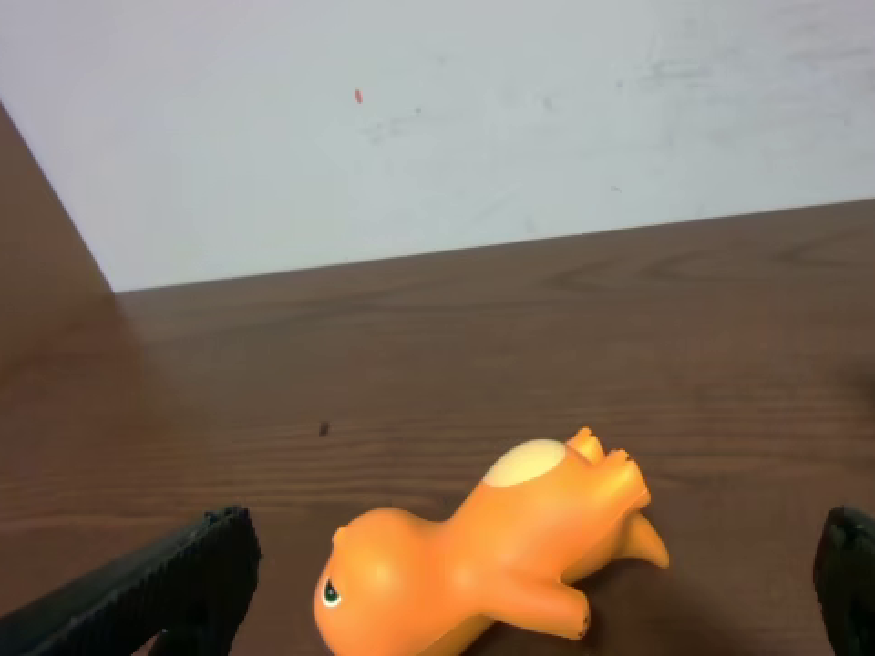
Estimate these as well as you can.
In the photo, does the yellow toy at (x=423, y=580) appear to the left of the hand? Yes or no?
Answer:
yes
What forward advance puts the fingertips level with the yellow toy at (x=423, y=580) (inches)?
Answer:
about 3.3 in
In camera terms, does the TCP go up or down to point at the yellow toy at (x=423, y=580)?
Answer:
down
